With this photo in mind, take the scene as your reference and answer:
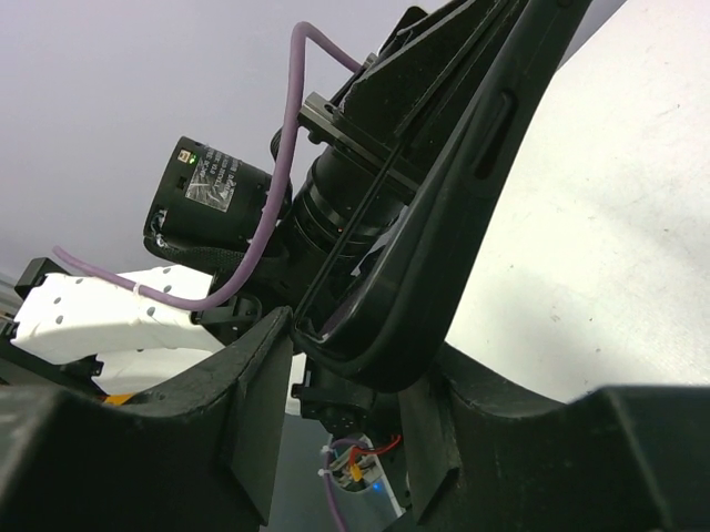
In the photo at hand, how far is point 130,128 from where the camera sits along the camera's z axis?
53.5 cm

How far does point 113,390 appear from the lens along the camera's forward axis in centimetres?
40.4

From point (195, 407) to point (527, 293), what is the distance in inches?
18.12

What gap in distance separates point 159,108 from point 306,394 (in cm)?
39.1

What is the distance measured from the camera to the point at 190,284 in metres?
0.308

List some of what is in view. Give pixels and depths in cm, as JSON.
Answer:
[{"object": "case", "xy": [449, 233], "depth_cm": 8.7}]

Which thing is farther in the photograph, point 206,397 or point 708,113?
point 708,113

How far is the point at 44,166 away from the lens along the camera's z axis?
521mm

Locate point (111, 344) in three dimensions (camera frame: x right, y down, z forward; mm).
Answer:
(-191, 63, 342)

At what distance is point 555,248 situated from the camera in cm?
47.9

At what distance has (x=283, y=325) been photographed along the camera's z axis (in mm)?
129

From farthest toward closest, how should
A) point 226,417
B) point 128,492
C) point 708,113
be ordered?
point 708,113 → point 226,417 → point 128,492

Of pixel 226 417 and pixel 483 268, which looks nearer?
pixel 226 417

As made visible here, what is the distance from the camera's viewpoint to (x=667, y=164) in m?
0.442

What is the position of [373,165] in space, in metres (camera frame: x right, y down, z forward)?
(0.008, -0.038, 0.168)

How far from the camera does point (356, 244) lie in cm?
21.6

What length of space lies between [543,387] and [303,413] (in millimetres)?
231

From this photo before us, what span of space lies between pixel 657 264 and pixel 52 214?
686 mm
